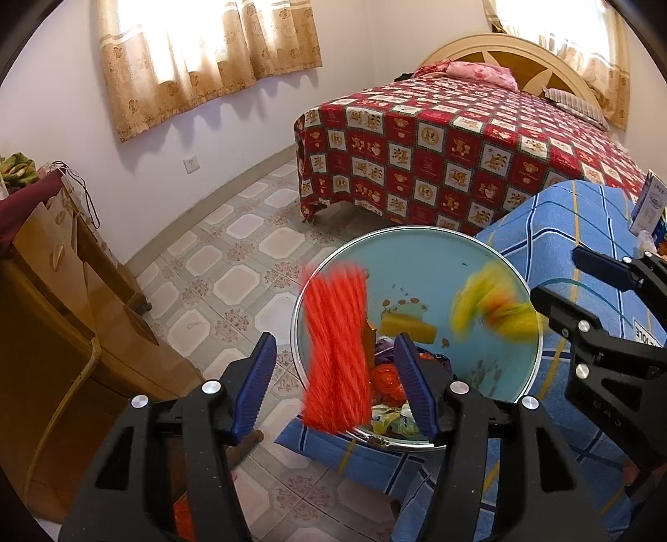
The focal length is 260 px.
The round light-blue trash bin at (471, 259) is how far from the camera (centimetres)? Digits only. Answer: 25.3
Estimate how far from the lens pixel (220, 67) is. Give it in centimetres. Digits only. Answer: 99.9
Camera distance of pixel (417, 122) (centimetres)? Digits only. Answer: 61.6
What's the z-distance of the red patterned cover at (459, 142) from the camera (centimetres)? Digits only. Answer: 58.1
